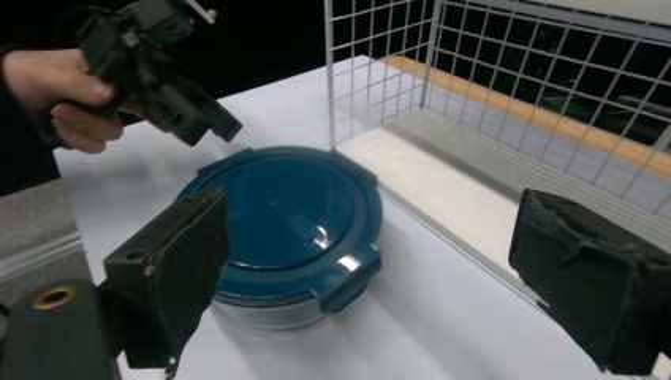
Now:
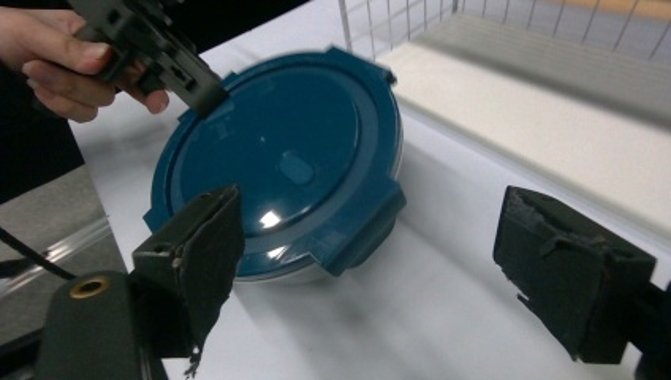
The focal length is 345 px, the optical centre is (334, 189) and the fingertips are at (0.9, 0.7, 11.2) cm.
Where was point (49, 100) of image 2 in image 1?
[69, 137]
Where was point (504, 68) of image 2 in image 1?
[456, 163]
